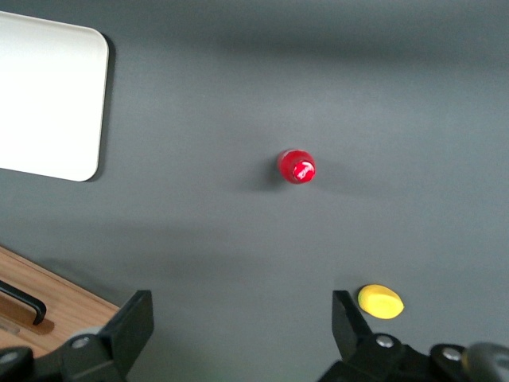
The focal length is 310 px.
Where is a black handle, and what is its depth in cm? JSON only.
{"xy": [23, 296], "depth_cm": 47.7}
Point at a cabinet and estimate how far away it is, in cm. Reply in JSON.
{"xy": [56, 306], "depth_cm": 53.3}
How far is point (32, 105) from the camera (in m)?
0.555
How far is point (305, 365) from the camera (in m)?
0.632
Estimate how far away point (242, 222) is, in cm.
58.9
